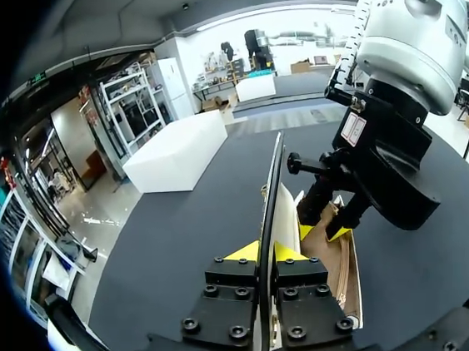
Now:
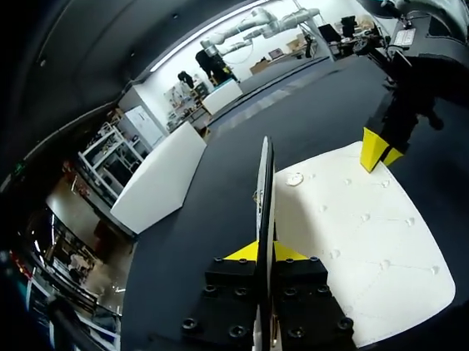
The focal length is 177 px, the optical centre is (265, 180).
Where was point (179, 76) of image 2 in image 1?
[222, 45]
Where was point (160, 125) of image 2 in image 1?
[186, 83]
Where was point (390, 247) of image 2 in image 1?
hidden
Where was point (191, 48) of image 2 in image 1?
[243, 21]
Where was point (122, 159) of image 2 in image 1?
[138, 101]
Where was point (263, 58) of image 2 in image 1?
[307, 59]
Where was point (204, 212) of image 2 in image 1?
[211, 206]
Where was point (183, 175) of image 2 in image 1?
[200, 163]
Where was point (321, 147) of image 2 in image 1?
hidden
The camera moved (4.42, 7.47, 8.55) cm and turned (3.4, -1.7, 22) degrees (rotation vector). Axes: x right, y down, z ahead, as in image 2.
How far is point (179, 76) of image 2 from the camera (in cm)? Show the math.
In image 1: (222, 45)
Lens distortion: too large to triangulate
Depth by eye: about 368.2 cm
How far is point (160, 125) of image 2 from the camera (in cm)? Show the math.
In image 1: (186, 83)
Lens distortion: too large to triangulate
Depth by eye: about 416.3 cm
